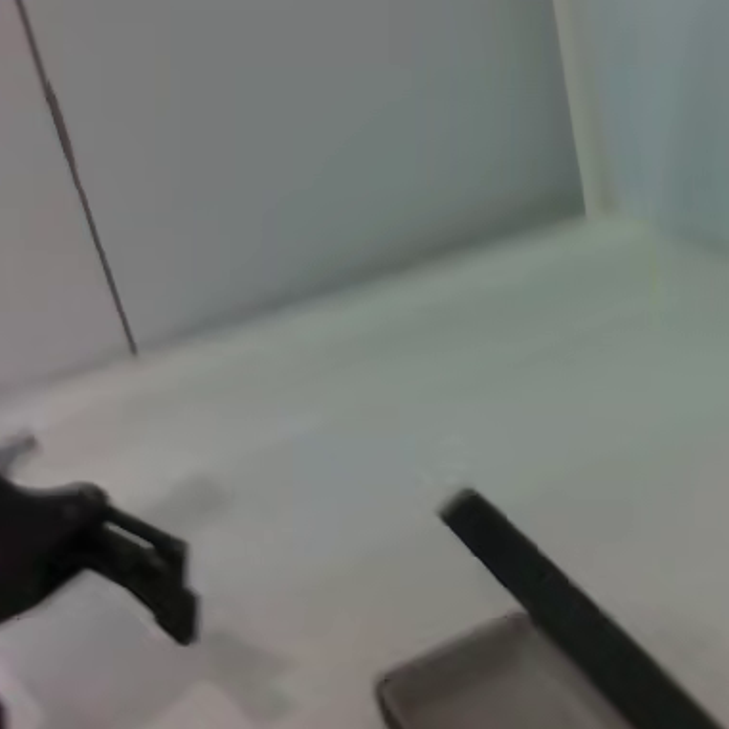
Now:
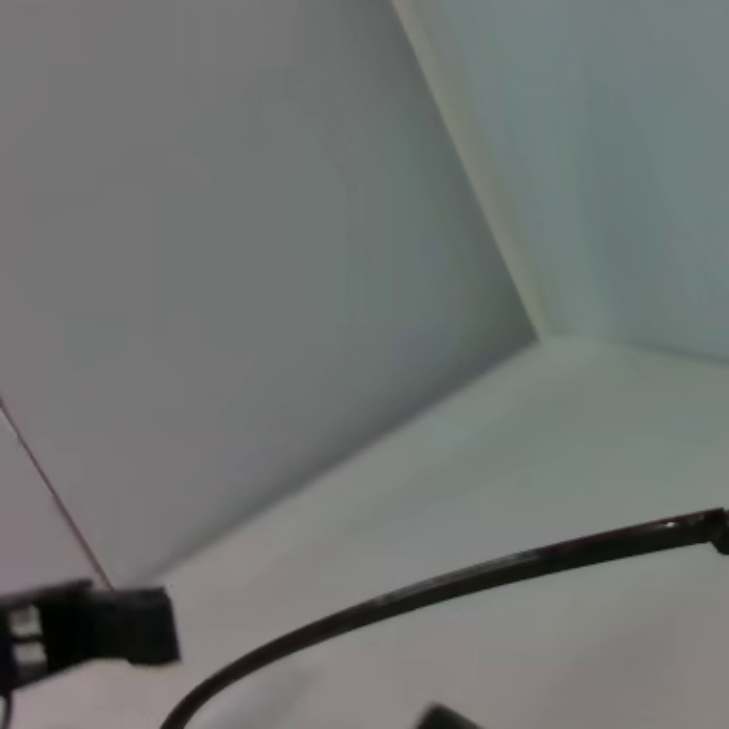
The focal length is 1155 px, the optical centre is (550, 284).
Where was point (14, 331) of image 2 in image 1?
[96, 89]
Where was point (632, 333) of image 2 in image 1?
[685, 226]
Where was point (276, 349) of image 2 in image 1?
[339, 165]
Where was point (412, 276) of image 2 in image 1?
[482, 124]
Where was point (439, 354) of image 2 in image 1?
[491, 207]
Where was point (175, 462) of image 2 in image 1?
[223, 252]
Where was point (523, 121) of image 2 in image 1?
out of view
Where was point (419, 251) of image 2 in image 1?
[494, 101]
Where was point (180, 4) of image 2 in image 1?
out of view
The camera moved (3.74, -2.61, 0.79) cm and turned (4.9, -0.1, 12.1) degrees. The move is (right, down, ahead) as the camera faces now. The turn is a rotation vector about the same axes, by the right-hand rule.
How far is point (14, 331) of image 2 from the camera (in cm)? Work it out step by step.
Same point in image 1: (96, 89)
Lens distortion: small
Without the rotation = (96, 89) rotated by (-4.9, 0.1, -12.1) degrees = (81, 287)
Parallax in x = 81 - 14 = 67 px
Pixels from centre = 81 - 550 = -469 px
Depth = (focal length * move right - pixels from centre * move ahead) / parallax = (1155 * 3.74 - (-469) * 0.79) / 67 = (4319.7 - (-370.51)) / 67 = 4690.21 / 67 = 70.0 cm
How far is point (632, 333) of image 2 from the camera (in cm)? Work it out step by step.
Same point in image 1: (685, 226)
Lens distortion: small
Without the rotation = (685, 226) rotated by (-4.9, 0.1, -12.1) degrees = (682, 297)
Parallax in x = 682 - 632 = 50 px
Pixels from centre = 682 - 550 = 132 px
Depth = (focal length * move right - pixels from centre * move ahead) / parallax = (1155 * 3.74 - 132 * 0.79) / 50 = (4319.7 - 104.28) / 50 = 4215.42 / 50 = 84.3 cm
